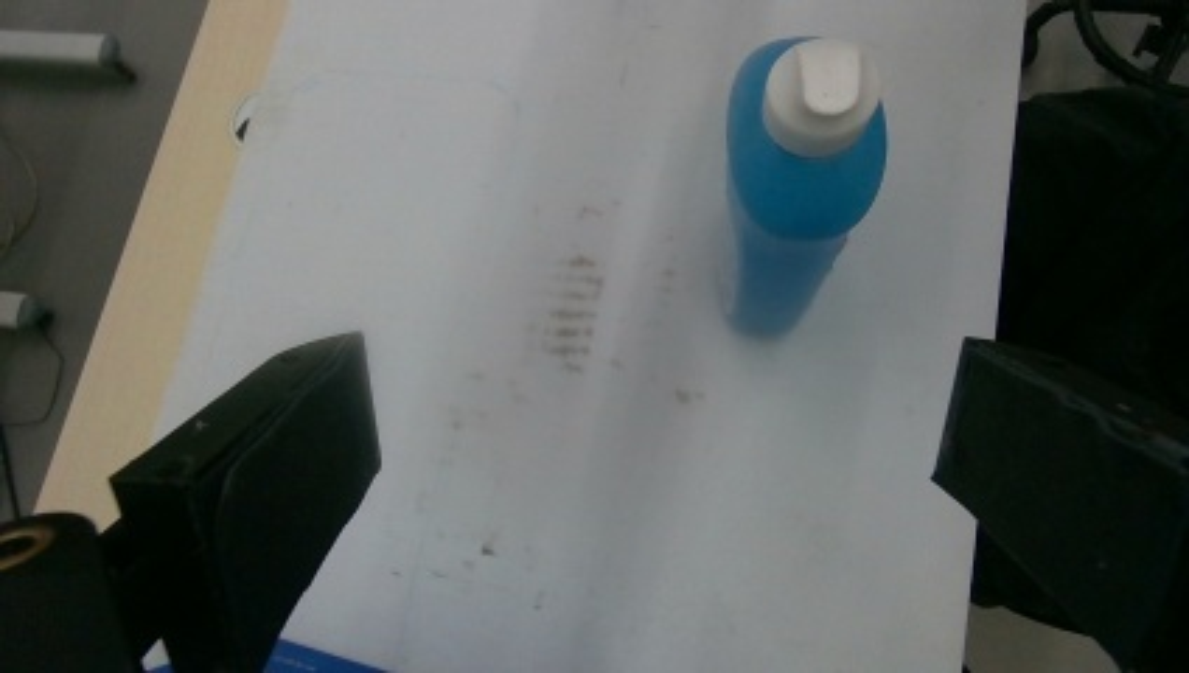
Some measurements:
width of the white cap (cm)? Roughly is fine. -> 3
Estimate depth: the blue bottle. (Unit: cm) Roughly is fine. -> 18
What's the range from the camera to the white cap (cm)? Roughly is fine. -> 17
